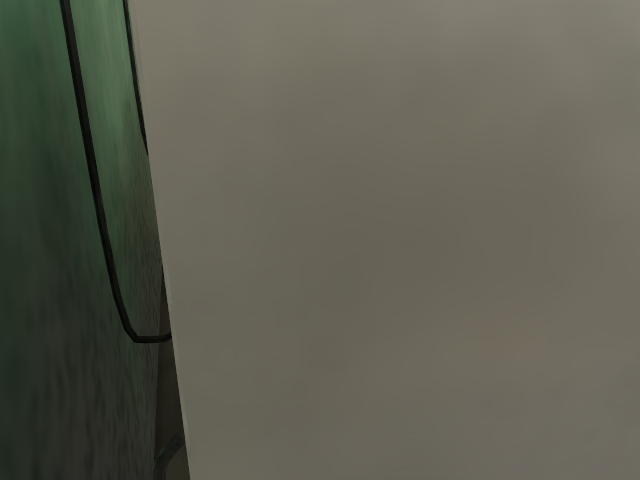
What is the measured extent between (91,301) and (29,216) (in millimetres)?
301

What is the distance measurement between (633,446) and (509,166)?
224mm

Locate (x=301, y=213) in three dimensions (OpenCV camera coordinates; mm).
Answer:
(-8, -11, 254)

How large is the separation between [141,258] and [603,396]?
1.417 metres

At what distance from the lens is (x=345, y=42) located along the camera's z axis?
0.225 metres

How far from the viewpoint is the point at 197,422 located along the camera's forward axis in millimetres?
293

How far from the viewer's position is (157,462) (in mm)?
1180

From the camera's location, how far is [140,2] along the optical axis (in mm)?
205

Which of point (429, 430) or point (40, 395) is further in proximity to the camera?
point (40, 395)

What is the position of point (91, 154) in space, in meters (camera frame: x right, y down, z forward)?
(-0.308, -0.115, 0.813)

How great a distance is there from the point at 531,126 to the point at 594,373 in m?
0.159

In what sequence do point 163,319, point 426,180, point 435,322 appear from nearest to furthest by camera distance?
point 426,180
point 435,322
point 163,319

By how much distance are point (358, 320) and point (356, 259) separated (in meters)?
0.033

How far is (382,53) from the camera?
230 millimetres

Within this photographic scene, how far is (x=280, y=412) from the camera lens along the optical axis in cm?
30.1

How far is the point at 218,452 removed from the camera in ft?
0.999

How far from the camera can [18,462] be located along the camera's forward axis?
502mm

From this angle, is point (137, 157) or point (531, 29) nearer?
point (531, 29)

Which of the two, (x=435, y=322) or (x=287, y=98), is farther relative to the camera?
(x=435, y=322)

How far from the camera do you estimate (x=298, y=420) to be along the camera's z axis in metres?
0.306

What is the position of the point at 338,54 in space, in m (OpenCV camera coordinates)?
(0.007, -0.070, 0.227)

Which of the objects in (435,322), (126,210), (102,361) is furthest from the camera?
(126,210)

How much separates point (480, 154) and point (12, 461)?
0.448 metres
